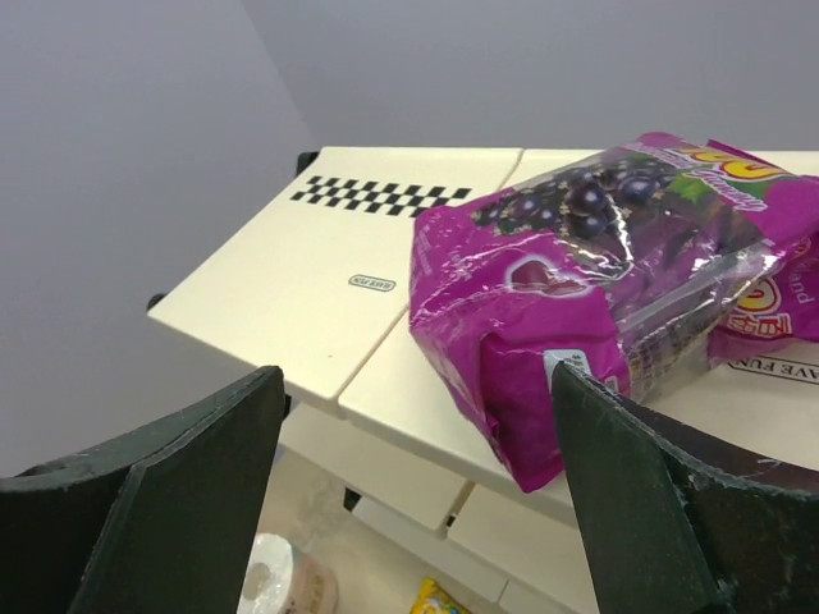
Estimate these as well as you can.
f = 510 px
Prompt: The distance from the gripper fingertips to the large purple candy bag at (604, 265) is what in cm?
Response: From the fingertips, the distance to the large purple candy bag at (604, 265) comes to 7.7cm.

